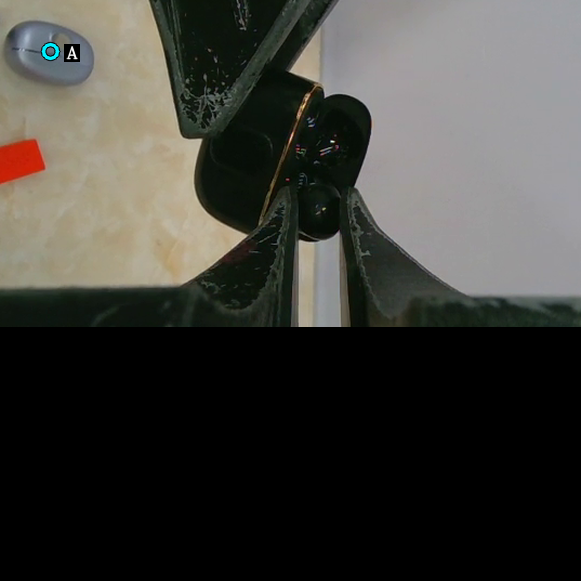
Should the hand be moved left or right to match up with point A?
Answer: Left!
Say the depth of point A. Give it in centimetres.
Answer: Depth: 35.6 centimetres.
